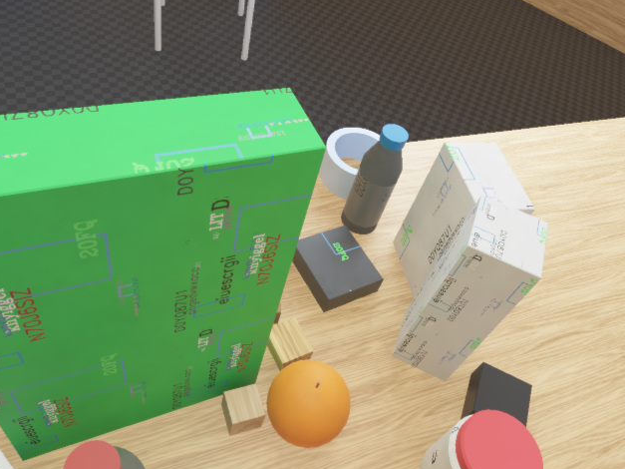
| the block at pixel (496, 393) depth from viewpoint (metres) | 0.55 |
| pixel (275, 126) depth from viewpoint (metres) | 0.30 |
| farthest of the bottle at pixel (375, 181) and the box at pixel (141, 256) | bottle |
| farther of pixel (521, 119) and pixel (112, 118) | pixel (521, 119) |
| nearer to lens (pixel (71, 462) / pixel (14, 83)) | pixel (71, 462) |
| distance from camera to pixel (424, 458) (metres) | 0.51 |
